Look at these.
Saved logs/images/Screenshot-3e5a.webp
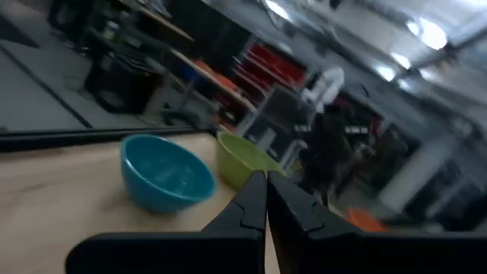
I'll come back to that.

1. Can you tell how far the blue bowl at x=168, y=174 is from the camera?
Seen from the camera, the blue bowl at x=168, y=174 lies at a depth of 42 centimeters.
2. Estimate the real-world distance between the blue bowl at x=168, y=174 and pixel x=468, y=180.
A string stretched from the blue bowl at x=168, y=174 to pixel x=468, y=180 would measure 565 centimeters.
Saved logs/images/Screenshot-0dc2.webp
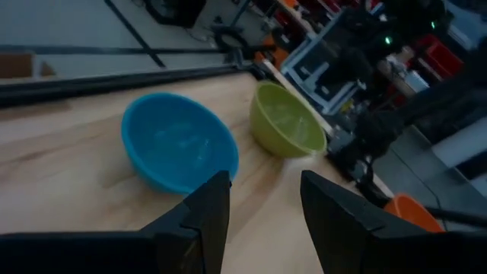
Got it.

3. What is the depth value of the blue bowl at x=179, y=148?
The distance between the lens and the blue bowl at x=179, y=148 is 36 centimeters.
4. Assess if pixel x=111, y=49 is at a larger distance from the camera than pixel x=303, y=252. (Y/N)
Y
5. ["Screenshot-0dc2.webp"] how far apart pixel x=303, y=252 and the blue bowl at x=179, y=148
As the crow flies, pixel x=303, y=252 to the blue bowl at x=179, y=148 is 26 centimeters.
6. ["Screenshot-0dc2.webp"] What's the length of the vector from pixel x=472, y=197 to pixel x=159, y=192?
The vector from pixel x=472, y=197 to pixel x=159, y=192 has a length of 643 centimeters.
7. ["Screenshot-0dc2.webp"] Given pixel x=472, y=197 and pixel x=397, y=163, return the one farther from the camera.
Between pixel x=472, y=197 and pixel x=397, y=163, the more distant from the lens is pixel x=472, y=197.
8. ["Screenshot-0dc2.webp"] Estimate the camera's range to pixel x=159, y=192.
Pixel x=159, y=192 is at a depth of 32 centimeters.
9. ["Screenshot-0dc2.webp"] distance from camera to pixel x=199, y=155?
Measured from the camera, pixel x=199, y=155 is 36 centimeters away.
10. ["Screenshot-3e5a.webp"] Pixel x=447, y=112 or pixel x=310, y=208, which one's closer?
Of pixel x=310, y=208 and pixel x=447, y=112, the one in front from the camera's view is pixel x=310, y=208.
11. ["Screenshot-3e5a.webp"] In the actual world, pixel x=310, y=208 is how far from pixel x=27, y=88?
Taking depth into account, pixel x=310, y=208 and pixel x=27, y=88 are 277 centimeters apart.
